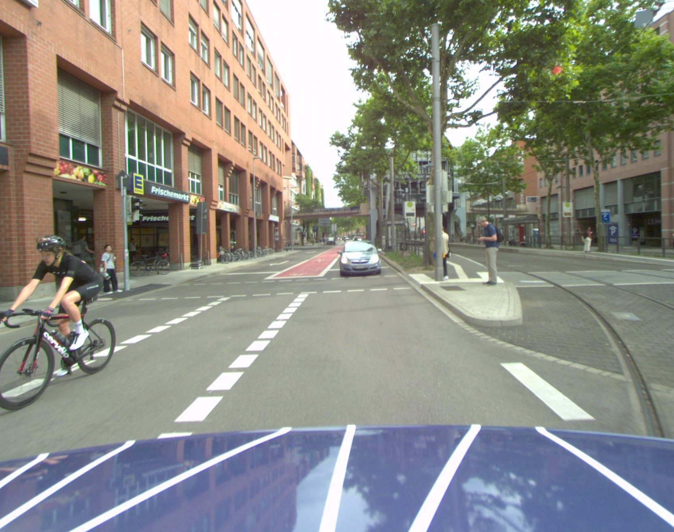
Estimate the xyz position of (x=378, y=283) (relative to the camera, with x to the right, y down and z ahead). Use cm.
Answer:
(151, 60, 1342)

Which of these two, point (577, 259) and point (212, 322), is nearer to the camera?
point (212, 322)

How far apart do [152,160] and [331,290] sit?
14.4 meters

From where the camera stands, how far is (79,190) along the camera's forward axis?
44.8ft

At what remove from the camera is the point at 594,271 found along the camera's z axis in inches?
581

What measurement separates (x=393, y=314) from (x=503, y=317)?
7.37 feet

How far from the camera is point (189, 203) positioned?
67.2 feet

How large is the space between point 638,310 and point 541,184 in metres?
52.1

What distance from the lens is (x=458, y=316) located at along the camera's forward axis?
7.04 metres

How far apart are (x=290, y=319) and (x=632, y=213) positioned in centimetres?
4317

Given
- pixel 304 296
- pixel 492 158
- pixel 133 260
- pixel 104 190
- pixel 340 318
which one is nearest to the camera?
pixel 340 318

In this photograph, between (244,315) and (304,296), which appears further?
(304,296)

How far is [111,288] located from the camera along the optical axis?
42.1ft

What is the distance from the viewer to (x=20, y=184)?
1052 cm

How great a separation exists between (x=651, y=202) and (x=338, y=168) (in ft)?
103

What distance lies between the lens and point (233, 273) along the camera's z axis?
66.3 feet

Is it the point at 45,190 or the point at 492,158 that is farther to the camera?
the point at 492,158

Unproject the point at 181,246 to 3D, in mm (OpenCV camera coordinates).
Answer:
(-8345, -1101, 20191)

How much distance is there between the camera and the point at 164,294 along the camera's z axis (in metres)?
13.5

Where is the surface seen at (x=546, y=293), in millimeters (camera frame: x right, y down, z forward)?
(5824, 759, 10073)

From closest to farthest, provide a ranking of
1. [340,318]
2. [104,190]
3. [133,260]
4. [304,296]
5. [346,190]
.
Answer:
[340,318] < [304,296] < [104,190] < [133,260] < [346,190]

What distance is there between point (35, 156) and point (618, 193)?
46161 millimetres

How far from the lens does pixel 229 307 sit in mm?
10212
